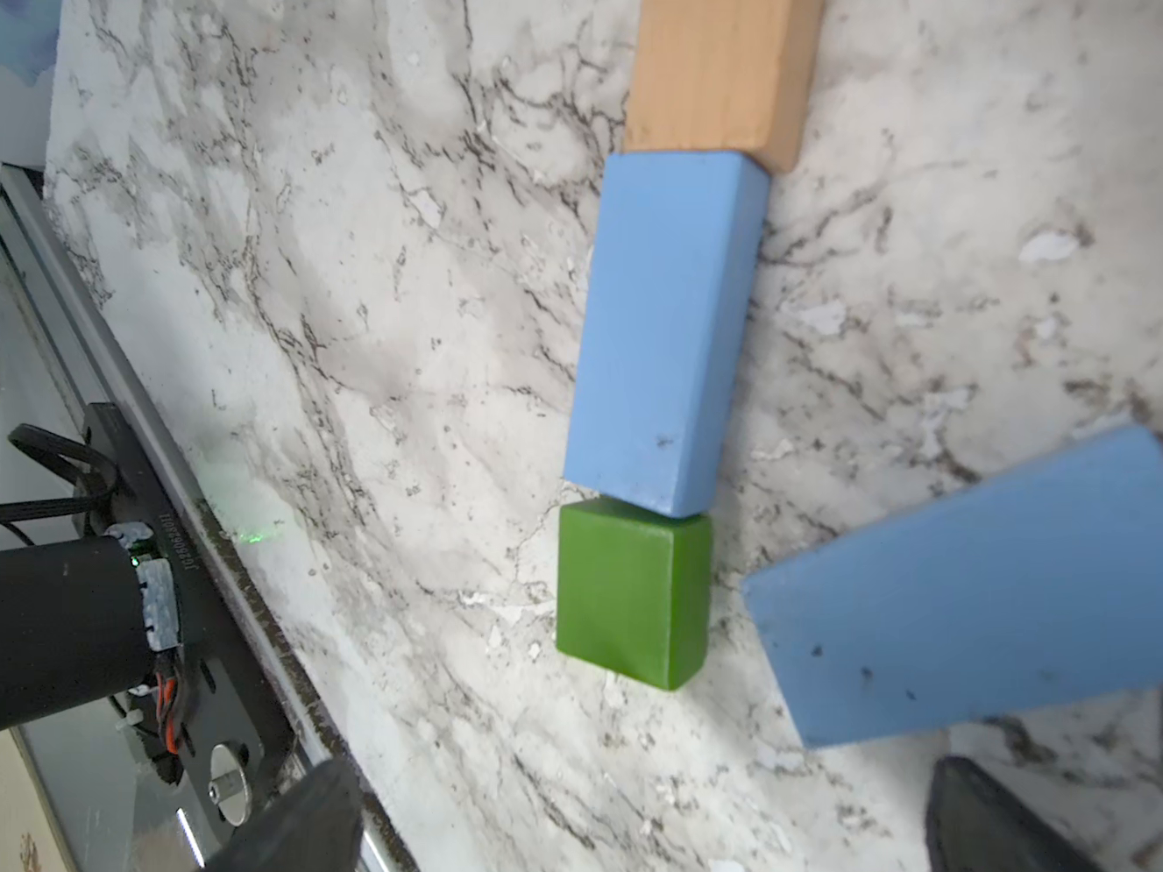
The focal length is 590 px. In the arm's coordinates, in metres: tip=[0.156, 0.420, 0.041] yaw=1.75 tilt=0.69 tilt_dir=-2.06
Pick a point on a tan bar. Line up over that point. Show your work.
Tan bar: pixel (728, 41)
Where the gripper would land: (721, 711)
Gap right in the picture ≈ 0.008 m
Gap up in the picture ≈ 0.115 m
Picture right, in the arm's axes = (cos(yaw), sin(yaw)) = (cos(1.75), sin(1.75)) = (-0.178, 0.984)
Picture up, in the arm's axes = (-sin(yaw), cos(yaw)) = (-0.984, -0.178)
Move = gap right · picture right + gap up · picture up = 0.008 · (-0.178, 0.984) + 0.115 · (-0.984, -0.178) = (-0.115, -0.013) m
New position = tip + move = (0.156, 0.420) + (-0.115, -0.013) = (0.041, 0.407) m
Distance to move = √((-0.115)² + (-0.013)²) = 0.116 m
Already lined up (within 0.02 m)? 0.116 ≥ 0.02, so no
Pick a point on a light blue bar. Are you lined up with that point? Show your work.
Light blue bar: pixel (669, 333)
Where the gripper would land: (721, 711)
Gap right in the picture ≈ -0.003 m
Gap up in the picture ≈ 0.072 m
Picture right, in the arm's axes = (cos(yaw), sin(yaw)) = (cos(1.75), sin(1.75)) = (-0.178, 0.984)
Picture up, in the arm's axes = (-sin(yaw), cos(yaw)) = (-0.984, -0.178)
Move = gap right · picture right + gap up · picture up = -0.003 · (-0.178, 0.984) + 0.072 · (-0.984, -0.178) = (-0.070, -0.016) m
New position = tip + move = (0.156, 0.420) + (-0.070, -0.016) = (0.086, 0.404) m
Distance to move = √((-0.070)² + (-0.016)²) = 0.072 m
Lined up (within 0.02 m)? 0.072 ≥ 0.02, so no
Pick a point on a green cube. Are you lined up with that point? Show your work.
Green cube: pixel (634, 590)
Where the gripper would land: (721, 711)
Gap right in the picture ≈ -0.012 m
Gap up in the picture ≈ 0.025 m
Picture right, in the arm's axes = (cos(yaw), sin(yaw)) = (cos(1.75), sin(1.75)) = (-0.178, 0.984)
Picture up, in the arm's axes = (-sin(yaw), cos(yaw)) = (-0.984, -0.178)
Move = gap right · picture right + gap up · picture up = -0.012 · (-0.178, 0.984) + 0.025 · (-0.984, -0.178) = (-0.022, -0.016) m
New position = tip + move = (0.156, 0.420) + (-0.022, -0.016) = (0.134, 0.404) m
Distance to move = √((-0.022)² + (-0.016)²) = 0.027 m
Lined up (within 0.02 m)? 0.027 ≥ 0.02, so no
